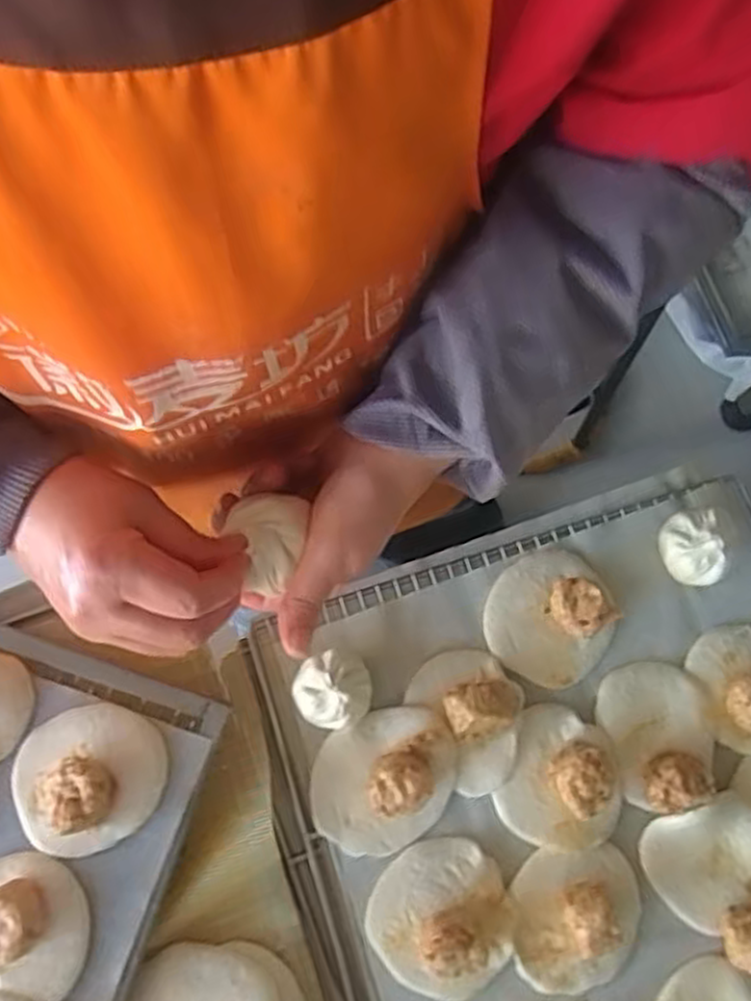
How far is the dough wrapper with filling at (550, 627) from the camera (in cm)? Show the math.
Edges: (503, 571), (597, 665)
Actual size ~ 9.5 cm
Size in the image = sqrt((597 - 503)**2 + (665 - 571)**2) = 133 px
Focal length ~ 770 px
Depth = focal length * actual size / size in the image = 770 * 9.5 / 133 = 55.0 cm
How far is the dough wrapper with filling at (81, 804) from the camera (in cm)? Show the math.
Edges: (10, 776), (168, 776)
Actual size ~ 9.8 cm
Size in the image = 168 - 10 = 158 px
Depth = focal length * actual size / size in the image = 770 * 9.8 / 158 = 47.8 cm
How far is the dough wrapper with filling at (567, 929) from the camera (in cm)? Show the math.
Edges: (575, 851), (575, 996)
Actual size ~ 9.4 cm
Size in the image = 996 - 851 = 145 px
Depth = focal length * actual size / size in the image = 770 * 9.4 / 145 = 49.9 cm
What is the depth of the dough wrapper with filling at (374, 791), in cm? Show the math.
Edges: (383, 708), (383, 858)
Actual size ~ 10.0 cm
Size in the image = 858 - 708 = 150 px
Depth = focal length * actual size / size in the image = 770 * 10.0 / 150 = 51.3 cm
